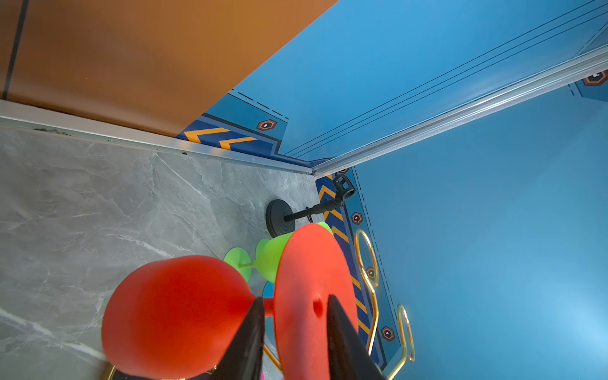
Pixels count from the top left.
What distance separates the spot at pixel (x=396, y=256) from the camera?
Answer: 75.7 centimetres
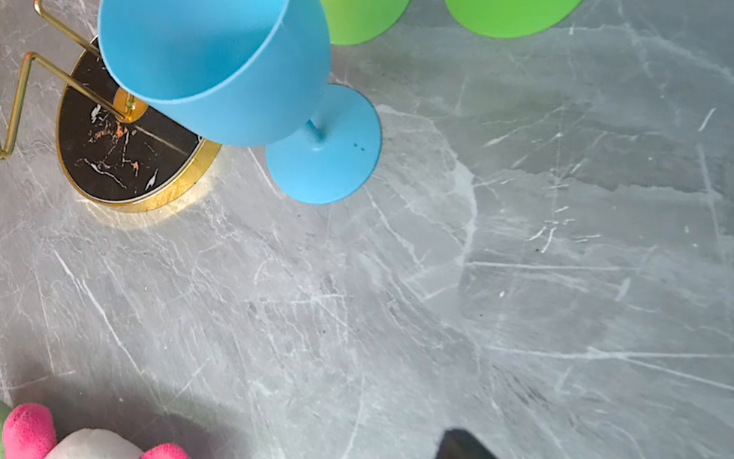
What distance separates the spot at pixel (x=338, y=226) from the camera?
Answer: 31.4 centimetres
